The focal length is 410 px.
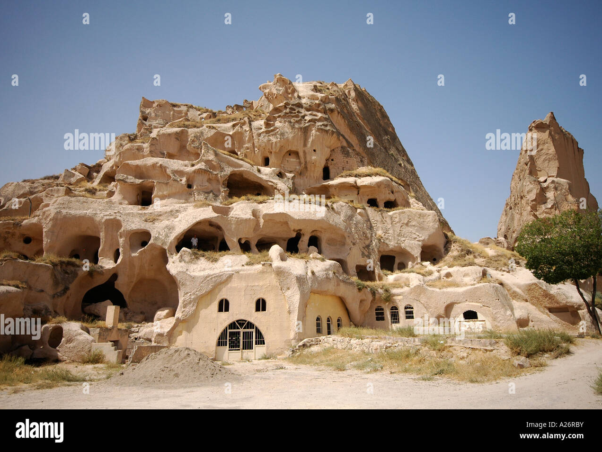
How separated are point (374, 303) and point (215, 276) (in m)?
11.7

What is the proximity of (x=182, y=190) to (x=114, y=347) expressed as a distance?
14.6 m

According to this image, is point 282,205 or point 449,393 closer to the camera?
point 449,393

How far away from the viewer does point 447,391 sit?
1121cm

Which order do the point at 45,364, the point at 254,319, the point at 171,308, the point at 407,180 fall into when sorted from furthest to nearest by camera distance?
the point at 407,180 > the point at 171,308 > the point at 254,319 > the point at 45,364

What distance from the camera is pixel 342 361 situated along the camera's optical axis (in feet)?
59.2

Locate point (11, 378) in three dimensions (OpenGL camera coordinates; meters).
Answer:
(-10.15, -5.34, -14.47)

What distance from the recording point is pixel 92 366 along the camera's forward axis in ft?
61.9

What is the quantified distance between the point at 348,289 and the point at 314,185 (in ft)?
49.9

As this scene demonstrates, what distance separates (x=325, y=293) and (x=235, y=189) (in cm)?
1581

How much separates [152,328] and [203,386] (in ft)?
38.9

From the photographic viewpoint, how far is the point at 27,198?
34.7 metres

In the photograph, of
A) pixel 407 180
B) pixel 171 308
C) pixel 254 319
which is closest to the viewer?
pixel 254 319

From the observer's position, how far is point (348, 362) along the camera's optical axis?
58.1ft

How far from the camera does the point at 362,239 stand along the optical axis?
3211 centimetres

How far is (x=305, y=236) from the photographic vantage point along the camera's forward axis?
30048 mm

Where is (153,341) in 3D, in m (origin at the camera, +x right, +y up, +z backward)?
(-8.14, -6.38, -22.79)

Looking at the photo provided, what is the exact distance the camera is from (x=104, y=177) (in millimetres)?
39403

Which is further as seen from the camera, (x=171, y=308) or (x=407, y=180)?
(x=407, y=180)

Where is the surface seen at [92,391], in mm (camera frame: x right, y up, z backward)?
(-6379, -5033, -12596)

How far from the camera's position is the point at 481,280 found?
27589mm

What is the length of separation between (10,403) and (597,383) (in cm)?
1491

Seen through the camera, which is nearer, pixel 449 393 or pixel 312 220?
pixel 449 393
